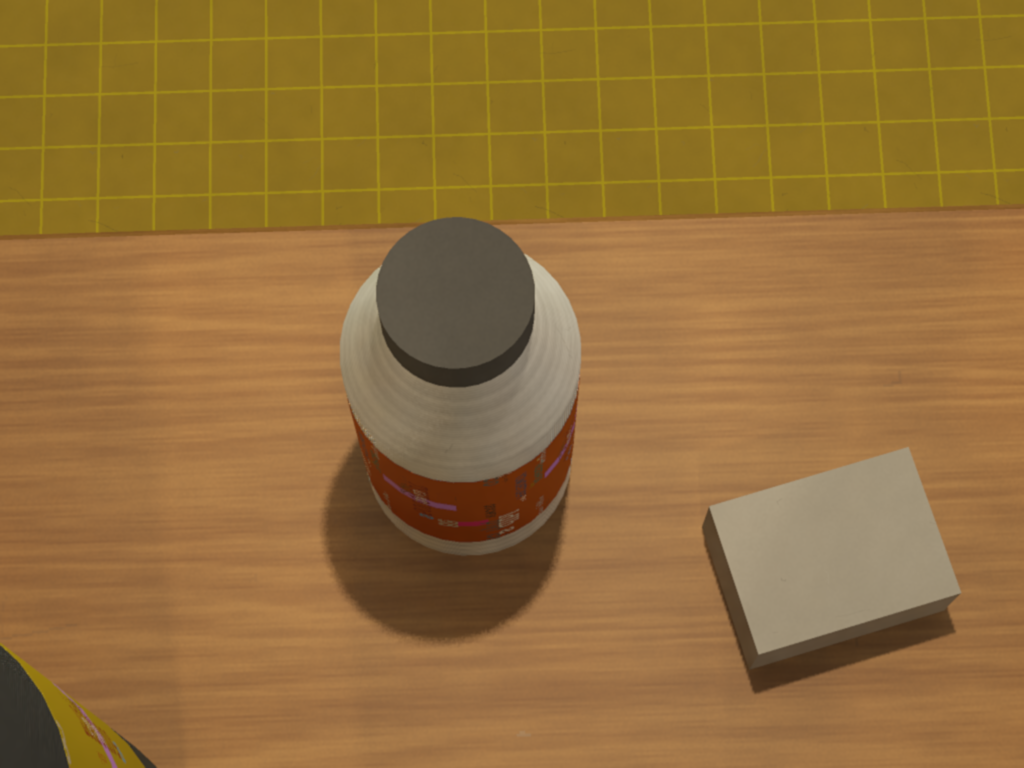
Query: How far does the camera sit from the bottle @ column 463, row 386 (centimeters)?
Result: 43.6 centimetres
Query: The bottle @ column 463, row 386 and the block @ column 829, row 558: distance (centimeters)?
Result: 12.2 centimetres
Query: distance from the spot at pixel column 435, row 531 to the spot at pixel column 479, row 626 (centimeters)?
Result: 3.0 centimetres
Query: Estimate how far from the lens the block @ column 829, row 558 is. Use centimeters.
Result: 51.8 centimetres
Query: distance camera the spot at pixel column 781, row 538
Use centimeters.
Result: 51.9 centimetres
Query: Would the spot at pixel column 394, row 414 be more than 68 centimetres from the camera in this shot? True or false?
Result: false
Query: Judging by depth only, is the spot at pixel column 479, row 626 nearer to the viewer than the spot at pixel column 138, row 182? True or false?
Result: true
Query: Now find how far the spot at pixel column 725, row 633 is from the spot at pixel column 781, row 538. Use centimeters.
Result: 3.1 centimetres
